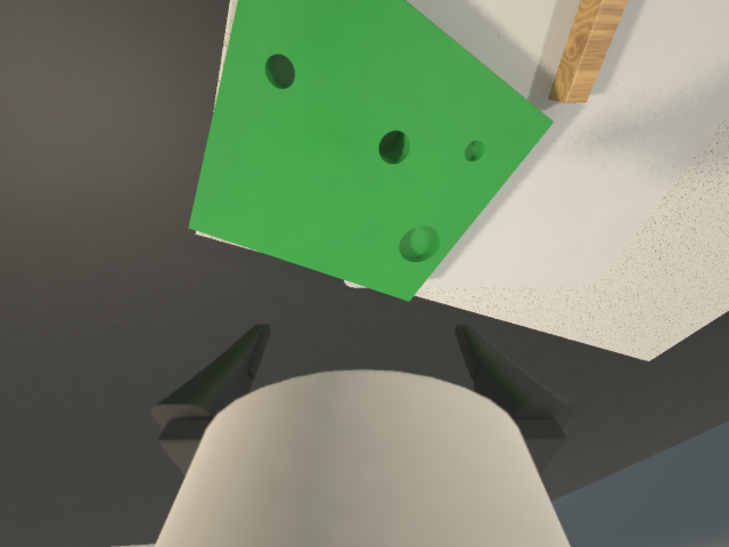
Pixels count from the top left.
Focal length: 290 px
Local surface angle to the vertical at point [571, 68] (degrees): 1
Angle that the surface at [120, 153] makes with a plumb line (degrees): 90
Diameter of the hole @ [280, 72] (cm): 1.7
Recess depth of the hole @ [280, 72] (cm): 1.7
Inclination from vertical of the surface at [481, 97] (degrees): 90
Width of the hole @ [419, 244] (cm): 3.9
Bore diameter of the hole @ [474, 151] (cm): 1.5
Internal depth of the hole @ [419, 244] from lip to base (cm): 0.9
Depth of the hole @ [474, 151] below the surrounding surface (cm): 0.6
